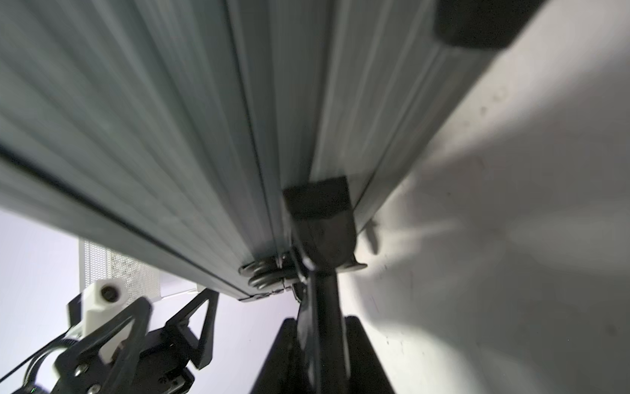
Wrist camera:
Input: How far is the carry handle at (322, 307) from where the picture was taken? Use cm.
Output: It's about 6.3 centimetres away.
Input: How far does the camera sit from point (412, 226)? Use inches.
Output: It's about 3.8 inches away.
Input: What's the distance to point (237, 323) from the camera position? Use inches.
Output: 23.0 inches.
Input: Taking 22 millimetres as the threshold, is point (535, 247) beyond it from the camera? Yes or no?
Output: yes
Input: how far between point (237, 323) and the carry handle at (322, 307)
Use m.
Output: approx 0.600 metres
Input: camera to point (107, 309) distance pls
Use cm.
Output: It's about 28.4 centimetres away.
